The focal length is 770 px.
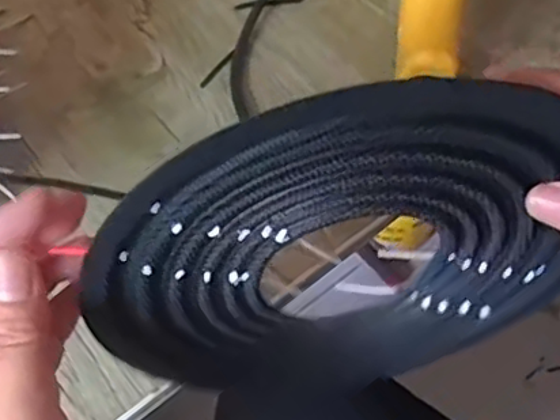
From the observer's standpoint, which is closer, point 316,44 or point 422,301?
point 422,301

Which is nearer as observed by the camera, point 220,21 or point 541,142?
point 541,142

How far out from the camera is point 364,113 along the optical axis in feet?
0.675

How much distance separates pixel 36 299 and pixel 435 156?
0.421 ft

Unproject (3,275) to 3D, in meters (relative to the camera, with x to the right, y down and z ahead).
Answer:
(-0.084, 0.020, 0.230)

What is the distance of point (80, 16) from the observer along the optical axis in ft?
1.590

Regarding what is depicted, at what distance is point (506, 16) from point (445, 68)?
0.440ft

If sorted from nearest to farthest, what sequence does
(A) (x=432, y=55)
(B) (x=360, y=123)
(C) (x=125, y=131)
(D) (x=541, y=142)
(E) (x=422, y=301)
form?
(B) (x=360, y=123), (D) (x=541, y=142), (E) (x=422, y=301), (A) (x=432, y=55), (C) (x=125, y=131)

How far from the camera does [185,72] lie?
1.533 feet

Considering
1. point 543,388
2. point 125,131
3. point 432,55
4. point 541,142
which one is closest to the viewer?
point 541,142

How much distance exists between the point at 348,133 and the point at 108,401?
215 mm

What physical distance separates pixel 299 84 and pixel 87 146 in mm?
130

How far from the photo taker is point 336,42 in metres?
0.481

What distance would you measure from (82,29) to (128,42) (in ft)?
0.103

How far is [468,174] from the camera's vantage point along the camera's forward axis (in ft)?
0.781

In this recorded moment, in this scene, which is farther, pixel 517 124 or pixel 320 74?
pixel 320 74

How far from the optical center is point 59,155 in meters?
0.433

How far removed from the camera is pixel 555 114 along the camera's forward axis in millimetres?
223

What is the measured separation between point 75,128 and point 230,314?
0.213 m

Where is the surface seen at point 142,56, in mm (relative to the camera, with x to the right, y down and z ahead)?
(-84, -94, 471)

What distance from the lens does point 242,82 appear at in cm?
46.3

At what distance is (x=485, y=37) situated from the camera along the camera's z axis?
1.596 feet

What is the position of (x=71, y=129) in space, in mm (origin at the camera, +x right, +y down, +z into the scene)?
(-121, -46, 444)
